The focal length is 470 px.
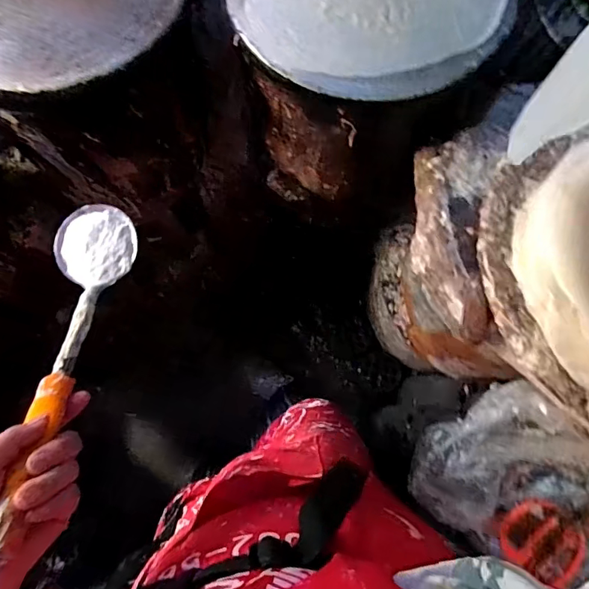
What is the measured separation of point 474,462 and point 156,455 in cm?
102.8

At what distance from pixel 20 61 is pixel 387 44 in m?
0.47

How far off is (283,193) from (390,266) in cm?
29.1

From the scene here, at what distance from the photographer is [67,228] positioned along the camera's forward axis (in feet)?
1.78

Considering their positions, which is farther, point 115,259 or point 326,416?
point 326,416

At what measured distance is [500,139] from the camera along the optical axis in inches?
26.41

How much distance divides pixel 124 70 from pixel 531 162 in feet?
1.76

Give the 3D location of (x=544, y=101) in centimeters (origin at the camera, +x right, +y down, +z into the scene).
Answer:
(23.8, -18.5, 45.7)

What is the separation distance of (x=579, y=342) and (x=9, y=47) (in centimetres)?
77.3

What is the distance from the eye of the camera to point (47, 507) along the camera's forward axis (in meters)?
0.33

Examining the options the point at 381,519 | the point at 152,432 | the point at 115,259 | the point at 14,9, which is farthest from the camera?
the point at 152,432

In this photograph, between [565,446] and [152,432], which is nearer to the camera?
[565,446]

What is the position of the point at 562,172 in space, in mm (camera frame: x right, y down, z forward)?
(311, -144, 566)

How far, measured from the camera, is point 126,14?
1.958ft

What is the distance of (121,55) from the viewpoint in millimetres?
583

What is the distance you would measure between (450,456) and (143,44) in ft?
2.16

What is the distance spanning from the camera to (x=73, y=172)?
79.3cm

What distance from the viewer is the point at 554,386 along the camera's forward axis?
0.56m

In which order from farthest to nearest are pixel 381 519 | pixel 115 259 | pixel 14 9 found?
pixel 14 9 → pixel 115 259 → pixel 381 519

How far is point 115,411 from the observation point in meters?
1.38

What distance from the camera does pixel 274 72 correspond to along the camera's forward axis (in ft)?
1.91

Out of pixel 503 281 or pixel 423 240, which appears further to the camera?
pixel 423 240

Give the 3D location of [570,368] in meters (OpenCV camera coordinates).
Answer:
(0.296, 0.077, 0.541)
